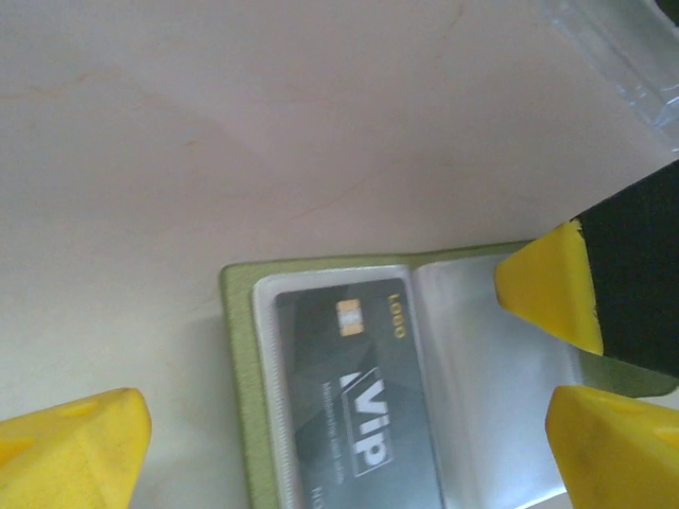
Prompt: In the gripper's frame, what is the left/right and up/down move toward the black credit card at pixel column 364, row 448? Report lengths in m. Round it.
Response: right 0.01 and down 0.04

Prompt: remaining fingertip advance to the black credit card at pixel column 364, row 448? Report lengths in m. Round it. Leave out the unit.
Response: 0.02

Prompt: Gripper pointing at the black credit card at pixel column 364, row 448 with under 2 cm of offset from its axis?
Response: no

